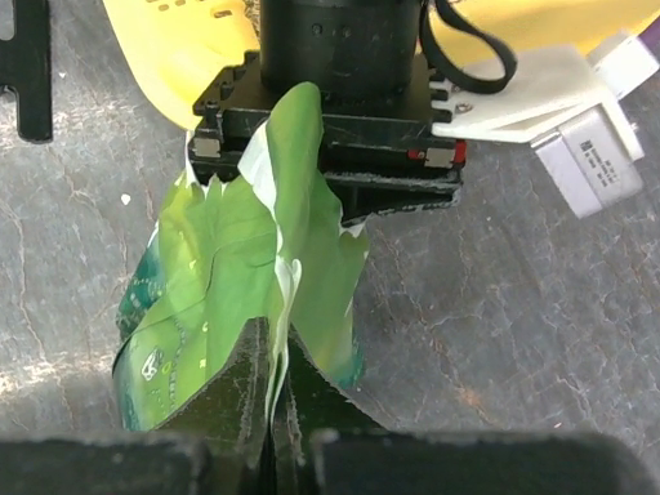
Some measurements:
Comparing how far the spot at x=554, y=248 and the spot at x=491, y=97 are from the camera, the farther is the spot at x=554, y=248.
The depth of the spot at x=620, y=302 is 45 cm.
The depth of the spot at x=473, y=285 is 43 cm.
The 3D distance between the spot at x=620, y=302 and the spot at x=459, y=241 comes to 14 cm.
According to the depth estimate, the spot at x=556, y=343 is 44 cm from the camera.
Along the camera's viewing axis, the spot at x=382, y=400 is 41 cm out.
